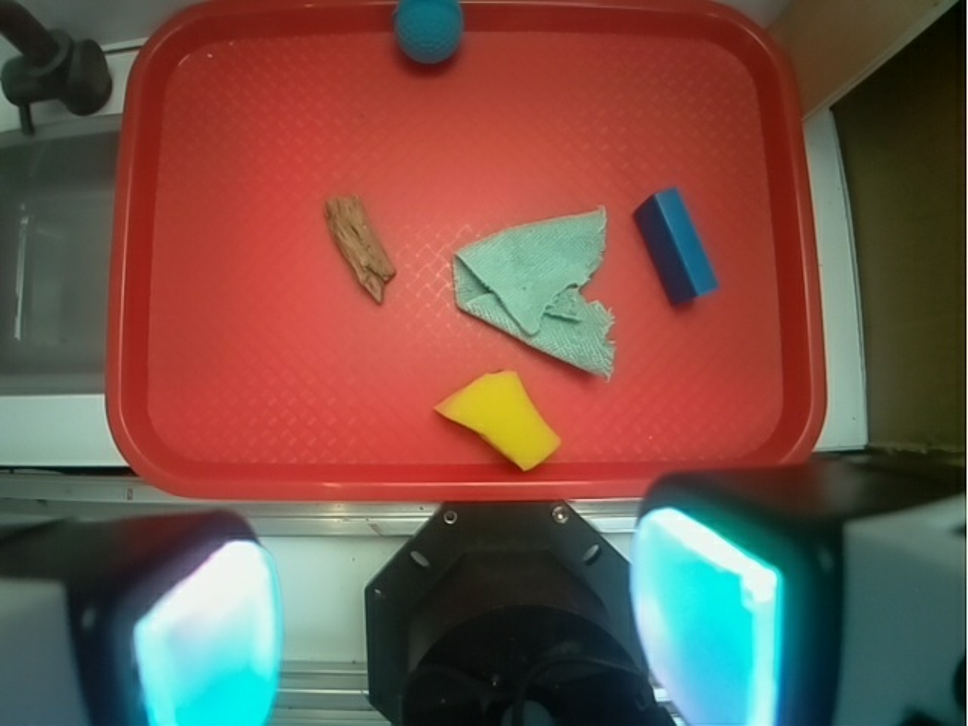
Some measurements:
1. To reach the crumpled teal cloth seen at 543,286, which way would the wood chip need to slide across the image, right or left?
right
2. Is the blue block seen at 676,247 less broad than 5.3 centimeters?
yep
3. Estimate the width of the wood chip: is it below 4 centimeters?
yep
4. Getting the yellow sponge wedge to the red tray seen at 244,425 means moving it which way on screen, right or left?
left
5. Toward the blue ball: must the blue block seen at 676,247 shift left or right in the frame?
left
